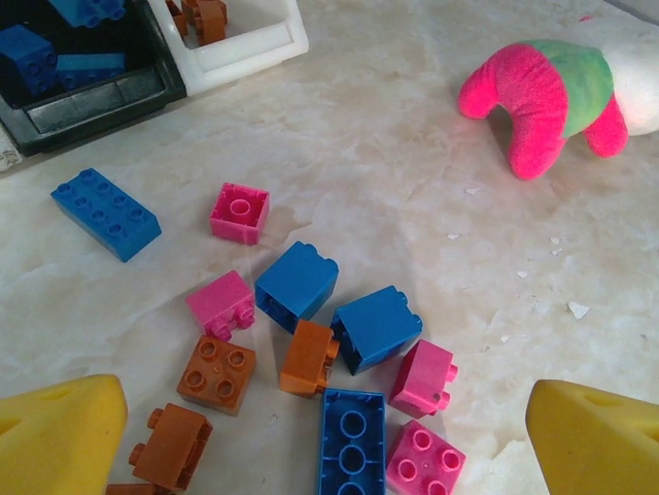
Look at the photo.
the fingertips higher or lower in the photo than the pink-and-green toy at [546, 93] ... lower
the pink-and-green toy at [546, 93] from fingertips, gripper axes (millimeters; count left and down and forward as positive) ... -164, -46, 253
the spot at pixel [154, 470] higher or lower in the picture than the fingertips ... lower
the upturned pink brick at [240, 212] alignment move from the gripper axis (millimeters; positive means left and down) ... 57, 25
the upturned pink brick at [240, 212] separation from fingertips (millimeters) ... 197
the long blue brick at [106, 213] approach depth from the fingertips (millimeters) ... 167
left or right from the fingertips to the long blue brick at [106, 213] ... left
